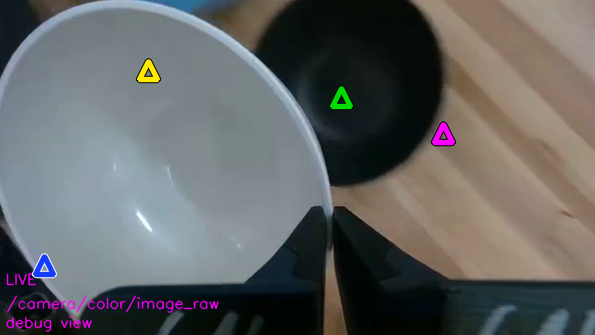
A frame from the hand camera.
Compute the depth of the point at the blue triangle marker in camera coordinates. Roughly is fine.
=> It's 14 cm away.
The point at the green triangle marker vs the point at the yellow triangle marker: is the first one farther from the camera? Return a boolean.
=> True
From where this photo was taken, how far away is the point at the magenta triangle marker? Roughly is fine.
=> It's roughly 28 cm from the lens.
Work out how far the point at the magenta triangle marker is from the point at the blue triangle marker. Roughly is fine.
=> About 30 cm, straight-line.
